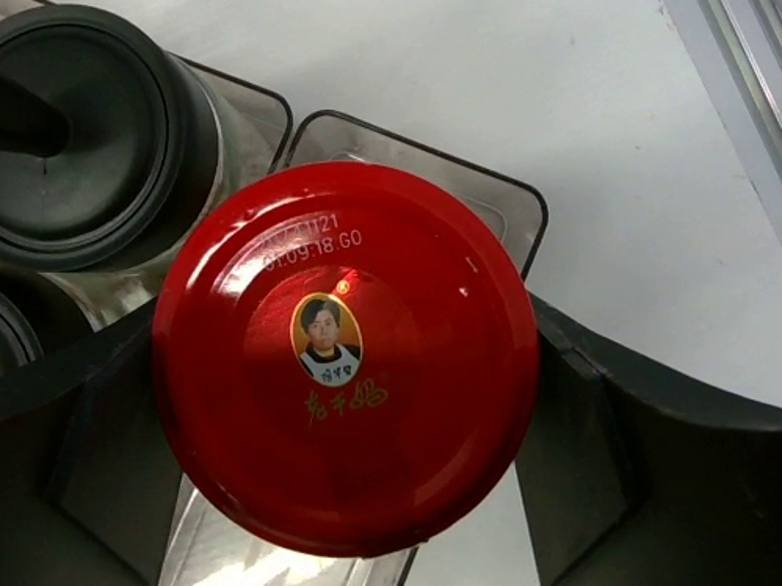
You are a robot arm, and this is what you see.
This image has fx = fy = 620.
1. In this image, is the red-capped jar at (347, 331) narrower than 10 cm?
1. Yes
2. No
1
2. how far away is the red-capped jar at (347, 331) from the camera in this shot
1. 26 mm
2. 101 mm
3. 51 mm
2
